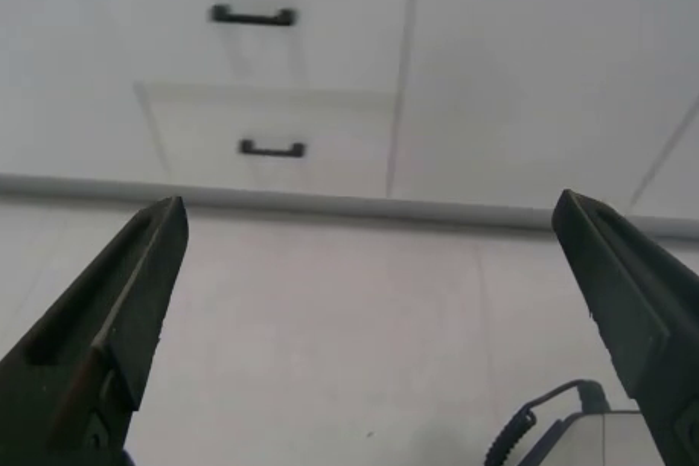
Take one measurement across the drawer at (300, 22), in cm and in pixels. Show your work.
Real span ~ 36.0 cm
Endpoints: (116, 22), (404, 22)
Span in pixels = 404 - 116 = 288 px
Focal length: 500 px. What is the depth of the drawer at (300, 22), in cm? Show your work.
Depth = focal length * real span / span in pixels = 500 * 36.0 / 288 = 62.5 cm
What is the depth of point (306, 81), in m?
0.667
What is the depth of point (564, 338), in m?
0.792
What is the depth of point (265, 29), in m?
0.613
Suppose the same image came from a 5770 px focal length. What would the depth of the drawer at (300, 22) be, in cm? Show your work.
Depth = focal length * real span / span in pixels = 5770 * 36.0 / 288 = 721.2 cm
